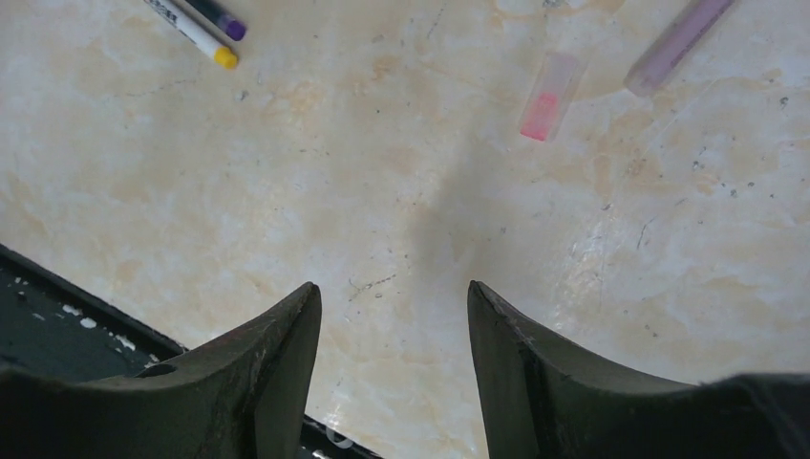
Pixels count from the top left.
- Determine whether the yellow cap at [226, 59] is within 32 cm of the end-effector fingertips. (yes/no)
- Yes.
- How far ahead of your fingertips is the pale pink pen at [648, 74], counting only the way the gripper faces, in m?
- 0.096 m.
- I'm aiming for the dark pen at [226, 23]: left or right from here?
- Left.
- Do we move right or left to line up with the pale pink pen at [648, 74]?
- Right.
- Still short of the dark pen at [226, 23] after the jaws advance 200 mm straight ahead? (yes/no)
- No.
